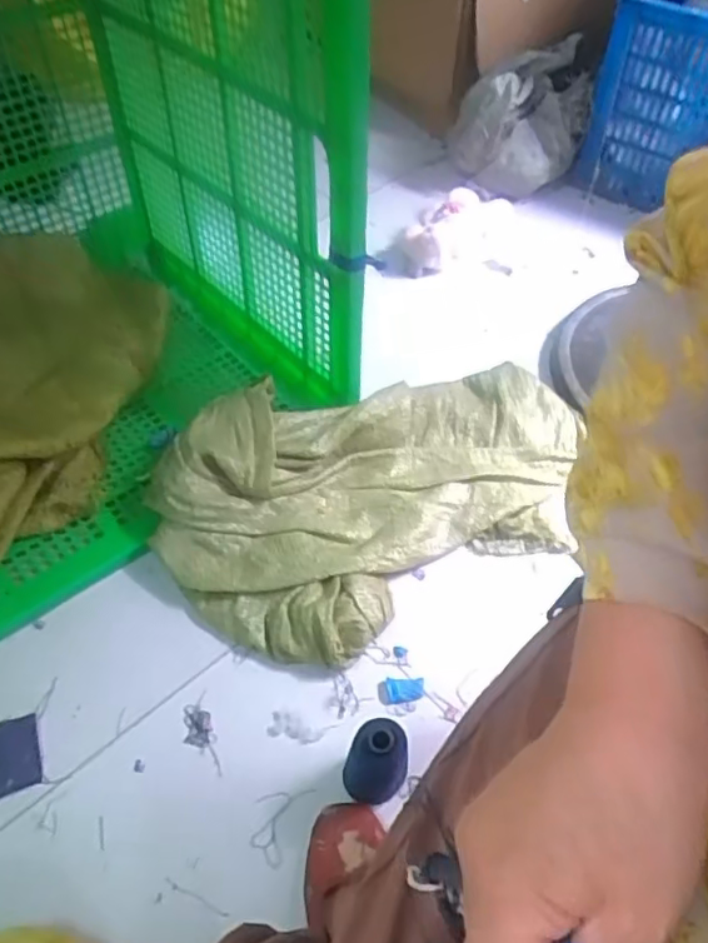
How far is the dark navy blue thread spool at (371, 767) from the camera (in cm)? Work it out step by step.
Endpoints: (375, 718), (375, 806)
Actual size: about 8.7 cm
Apparent size = 806 - 718 = 88 px
Focal length: about 720 px
Depth = focal length * actual size / apparent size = 720 * 8.7 / 88 = 71.2 cm
